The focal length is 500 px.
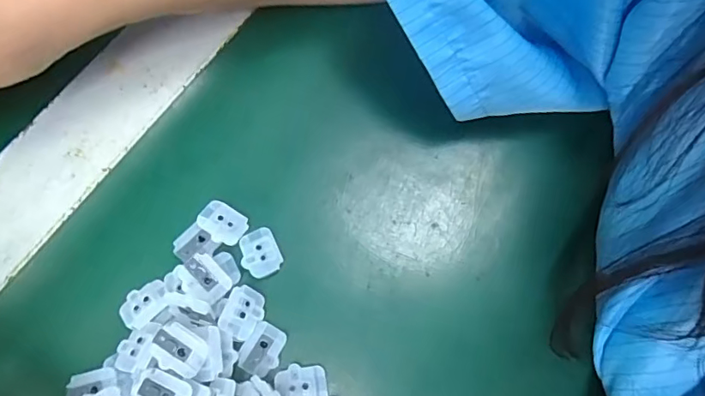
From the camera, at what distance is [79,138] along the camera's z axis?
0.802 feet

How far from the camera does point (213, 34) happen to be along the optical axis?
0.27 meters

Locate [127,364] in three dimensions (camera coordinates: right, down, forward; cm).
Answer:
(-9.0, 6.7, 20.1)

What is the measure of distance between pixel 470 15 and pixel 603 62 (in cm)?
6.6

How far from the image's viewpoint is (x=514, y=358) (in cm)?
22.3

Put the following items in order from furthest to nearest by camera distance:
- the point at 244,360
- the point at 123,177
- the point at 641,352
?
the point at 123,177, the point at 244,360, the point at 641,352

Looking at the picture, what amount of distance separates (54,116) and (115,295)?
9.4 cm

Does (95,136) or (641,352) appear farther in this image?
(95,136)

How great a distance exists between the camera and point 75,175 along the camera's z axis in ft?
0.79

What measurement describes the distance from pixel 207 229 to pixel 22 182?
0.309 feet

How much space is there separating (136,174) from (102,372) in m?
0.09

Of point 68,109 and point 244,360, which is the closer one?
point 244,360

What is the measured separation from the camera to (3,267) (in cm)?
22.5

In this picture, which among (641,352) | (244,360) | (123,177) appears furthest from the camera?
(123,177)

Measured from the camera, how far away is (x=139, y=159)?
0.24 meters

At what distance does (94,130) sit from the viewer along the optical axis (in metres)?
0.24

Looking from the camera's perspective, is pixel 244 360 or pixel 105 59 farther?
pixel 105 59

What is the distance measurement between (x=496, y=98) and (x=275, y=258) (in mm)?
124

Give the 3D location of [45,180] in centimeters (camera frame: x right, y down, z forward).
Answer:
(-14.7, -0.8, 23.9)

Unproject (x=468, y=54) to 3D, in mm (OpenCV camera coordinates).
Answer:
(50, -62, 216)

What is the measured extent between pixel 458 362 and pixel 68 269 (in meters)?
0.18

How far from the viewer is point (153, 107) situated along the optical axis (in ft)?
0.83

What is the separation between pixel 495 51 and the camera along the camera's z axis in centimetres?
21.6
